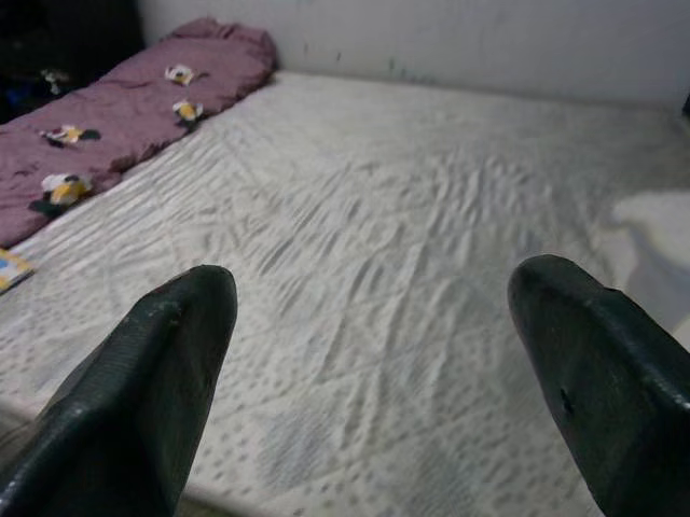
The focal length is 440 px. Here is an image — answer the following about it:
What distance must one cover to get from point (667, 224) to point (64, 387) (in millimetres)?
660

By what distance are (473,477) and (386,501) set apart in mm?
87

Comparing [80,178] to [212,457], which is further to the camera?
[80,178]

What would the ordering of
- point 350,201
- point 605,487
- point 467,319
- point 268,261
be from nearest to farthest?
point 605,487, point 467,319, point 268,261, point 350,201

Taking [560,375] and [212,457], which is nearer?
[560,375]

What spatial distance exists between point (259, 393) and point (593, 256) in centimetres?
55.0

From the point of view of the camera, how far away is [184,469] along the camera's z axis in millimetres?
76

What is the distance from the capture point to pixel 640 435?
0.060m

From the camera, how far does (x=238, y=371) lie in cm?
50.8

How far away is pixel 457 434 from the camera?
1.471 ft

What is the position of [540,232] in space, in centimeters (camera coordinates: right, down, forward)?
(32.9, -4.7, 74.3)

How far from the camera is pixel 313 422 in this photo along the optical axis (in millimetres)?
457

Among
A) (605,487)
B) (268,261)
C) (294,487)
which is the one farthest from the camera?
(268,261)

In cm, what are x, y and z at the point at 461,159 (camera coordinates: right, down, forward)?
(25.2, -21.9, 95.9)

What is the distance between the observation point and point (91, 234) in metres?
0.738

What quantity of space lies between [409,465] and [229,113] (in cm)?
104.0

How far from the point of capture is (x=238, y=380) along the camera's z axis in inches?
19.63

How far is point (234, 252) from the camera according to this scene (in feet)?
2.264

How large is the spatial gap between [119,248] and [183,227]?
105 millimetres

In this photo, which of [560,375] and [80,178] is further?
[80,178]

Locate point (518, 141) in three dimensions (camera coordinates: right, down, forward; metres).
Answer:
(0.406, -0.282, 1.039)

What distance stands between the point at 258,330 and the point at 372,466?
22.3 centimetres

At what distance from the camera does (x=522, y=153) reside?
984 mm
